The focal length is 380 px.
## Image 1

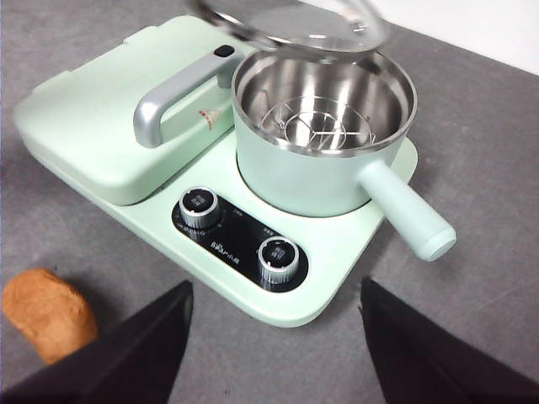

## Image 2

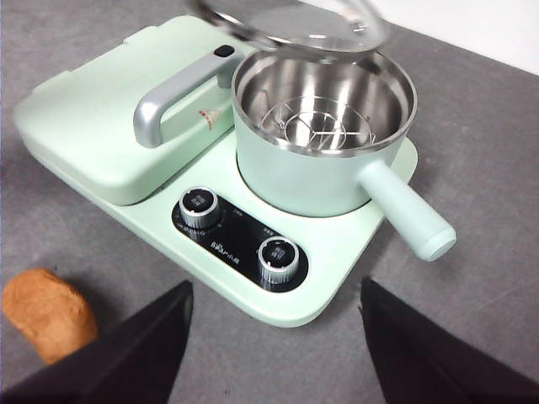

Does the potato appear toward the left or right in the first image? left
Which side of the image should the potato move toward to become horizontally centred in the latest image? right
